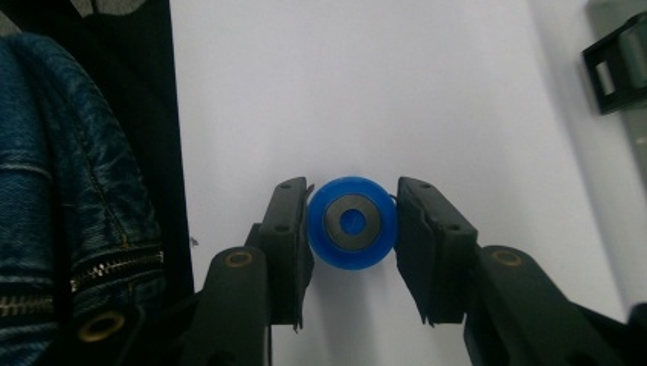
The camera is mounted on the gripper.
Give me the range from the camera to pixel <344, 148>. Answer in cm.
=> 12.9 cm
Tell me the distance from the camera to pixel <617, 284>. Answer in cm.
=> 12.1 cm
Estimate depth: pixel <34, 345>. Answer in cm.
=> 10.6 cm
What's the depth to pixel <428, 269>? Answer in cm.
=> 7.4 cm
